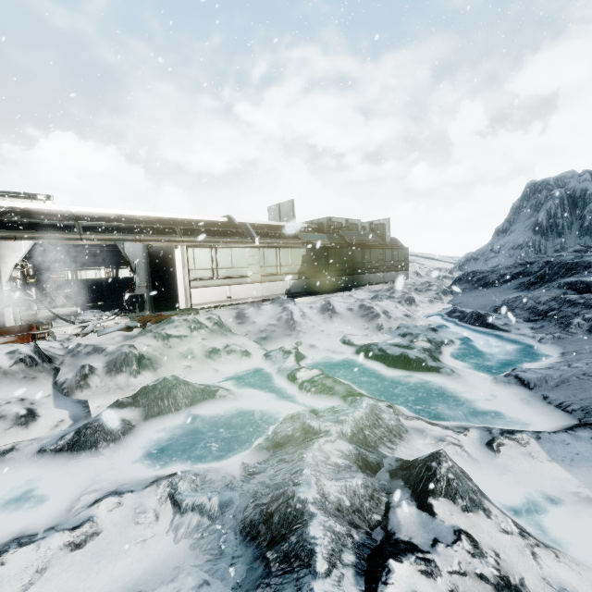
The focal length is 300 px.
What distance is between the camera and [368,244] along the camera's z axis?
69.9 ft

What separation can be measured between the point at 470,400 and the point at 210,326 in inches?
298

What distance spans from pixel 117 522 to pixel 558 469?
17.6ft

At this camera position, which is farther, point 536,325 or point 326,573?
point 536,325

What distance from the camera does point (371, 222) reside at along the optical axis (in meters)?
23.8

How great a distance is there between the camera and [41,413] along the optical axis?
5.50m

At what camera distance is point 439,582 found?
223 cm

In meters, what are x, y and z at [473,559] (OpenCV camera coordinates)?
(1.46, 2.16, 2.43)

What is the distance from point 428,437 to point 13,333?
11.2m

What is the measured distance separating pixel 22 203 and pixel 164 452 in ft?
40.3

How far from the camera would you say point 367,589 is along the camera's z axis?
2.24 metres

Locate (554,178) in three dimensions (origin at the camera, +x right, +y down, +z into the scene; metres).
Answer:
(27.92, -12.64, 31.97)

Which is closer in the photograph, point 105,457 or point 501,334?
point 105,457

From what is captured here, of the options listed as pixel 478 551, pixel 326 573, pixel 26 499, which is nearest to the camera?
pixel 326 573

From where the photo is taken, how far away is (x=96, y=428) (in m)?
4.89

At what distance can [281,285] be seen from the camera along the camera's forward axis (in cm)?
1586

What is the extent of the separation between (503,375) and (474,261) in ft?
102

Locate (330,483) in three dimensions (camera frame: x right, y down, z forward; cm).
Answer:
(37, 201, 317)

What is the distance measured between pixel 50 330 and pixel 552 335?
15.3m

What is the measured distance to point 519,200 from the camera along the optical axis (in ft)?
115

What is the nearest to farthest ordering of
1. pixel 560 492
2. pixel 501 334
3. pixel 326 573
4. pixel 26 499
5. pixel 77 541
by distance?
1. pixel 326 573
2. pixel 77 541
3. pixel 560 492
4. pixel 26 499
5. pixel 501 334

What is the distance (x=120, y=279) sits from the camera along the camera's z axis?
18359 millimetres

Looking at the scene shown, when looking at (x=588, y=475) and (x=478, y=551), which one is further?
(x=588, y=475)
